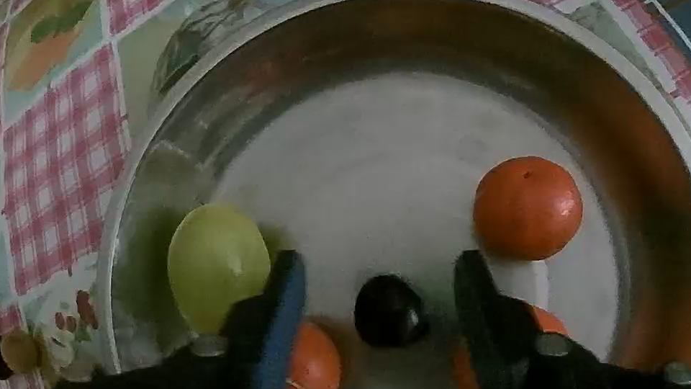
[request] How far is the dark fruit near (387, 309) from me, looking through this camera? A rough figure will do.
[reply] Looks like 13 cm.
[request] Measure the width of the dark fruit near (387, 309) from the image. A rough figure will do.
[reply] I'd say 2 cm.
